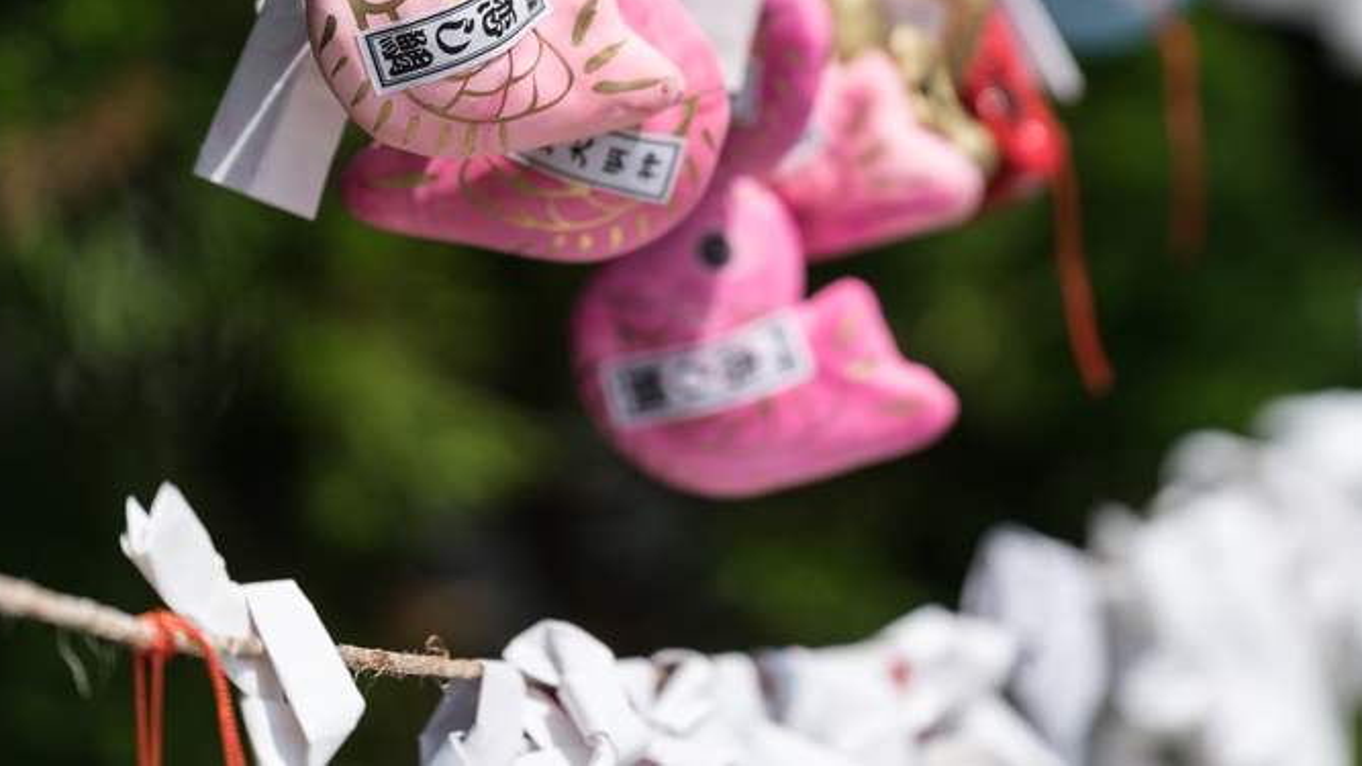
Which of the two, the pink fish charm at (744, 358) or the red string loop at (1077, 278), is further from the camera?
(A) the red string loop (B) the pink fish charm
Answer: A
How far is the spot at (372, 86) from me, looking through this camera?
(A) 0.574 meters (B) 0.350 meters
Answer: B
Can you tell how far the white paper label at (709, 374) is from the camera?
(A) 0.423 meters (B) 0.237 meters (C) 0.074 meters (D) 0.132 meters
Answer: A
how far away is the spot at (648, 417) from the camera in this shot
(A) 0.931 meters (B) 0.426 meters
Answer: B
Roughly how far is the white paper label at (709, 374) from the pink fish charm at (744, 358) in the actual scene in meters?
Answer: 0.006 meters
